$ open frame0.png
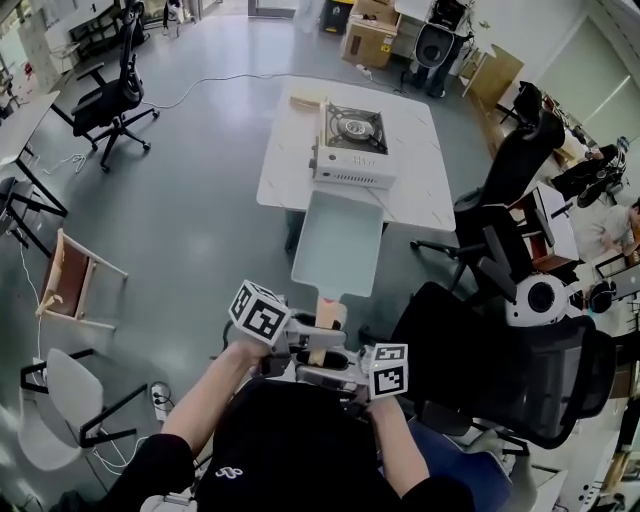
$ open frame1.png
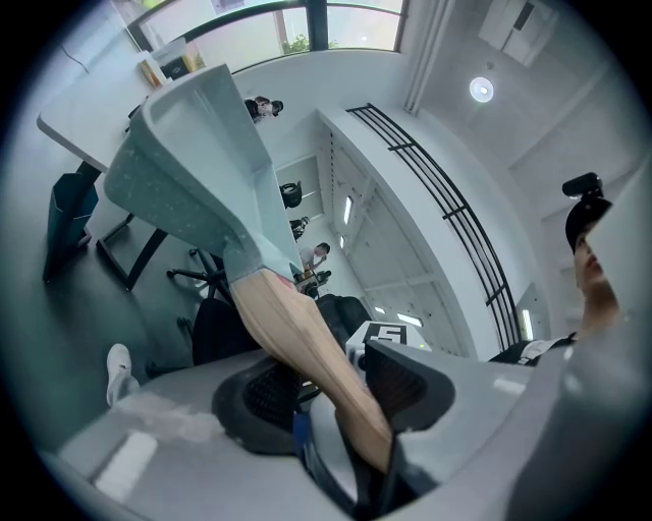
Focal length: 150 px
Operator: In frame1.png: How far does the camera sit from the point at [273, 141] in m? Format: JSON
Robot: {"result_m": 2.77}
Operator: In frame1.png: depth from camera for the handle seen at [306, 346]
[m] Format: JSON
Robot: {"result_m": 0.11}
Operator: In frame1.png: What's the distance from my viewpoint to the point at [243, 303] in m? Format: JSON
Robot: {"result_m": 0.12}
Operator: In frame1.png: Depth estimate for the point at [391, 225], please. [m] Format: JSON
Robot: {"result_m": 2.85}
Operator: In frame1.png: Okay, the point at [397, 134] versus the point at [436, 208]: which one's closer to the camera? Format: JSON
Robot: {"result": "point at [436, 208]"}
